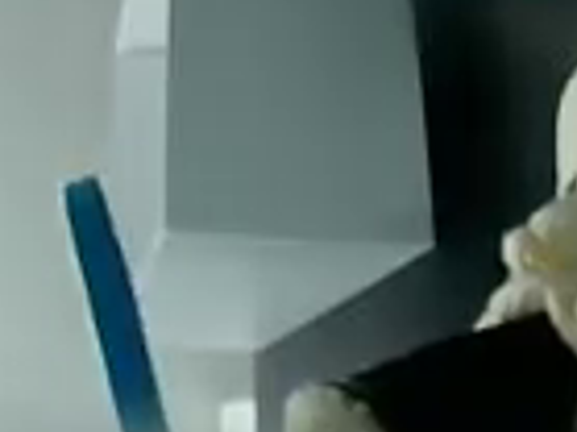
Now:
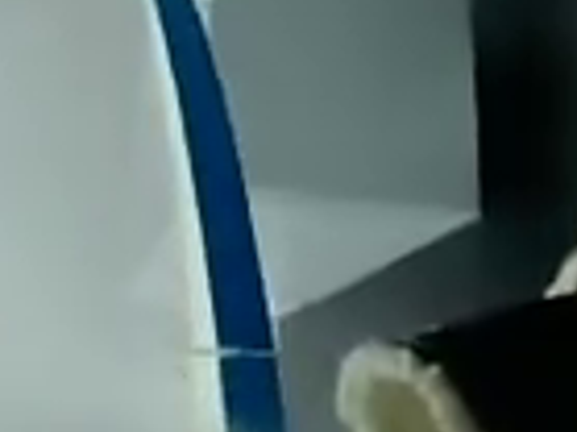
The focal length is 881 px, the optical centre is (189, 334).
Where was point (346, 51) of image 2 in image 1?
[298, 97]
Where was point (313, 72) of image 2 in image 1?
[267, 119]
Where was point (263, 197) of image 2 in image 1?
[226, 241]
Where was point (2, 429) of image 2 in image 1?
out of view
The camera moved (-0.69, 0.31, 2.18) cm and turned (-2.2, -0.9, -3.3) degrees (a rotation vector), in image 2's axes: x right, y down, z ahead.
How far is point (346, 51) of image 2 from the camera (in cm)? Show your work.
Same point in image 1: (298, 97)
Lens distortion: too large to triangulate
Estimated depth ≈ 41.2 cm
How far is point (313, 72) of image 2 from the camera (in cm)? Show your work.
Same point in image 1: (267, 119)
Lens distortion: too large to triangulate
Estimated depth ≈ 40.8 cm
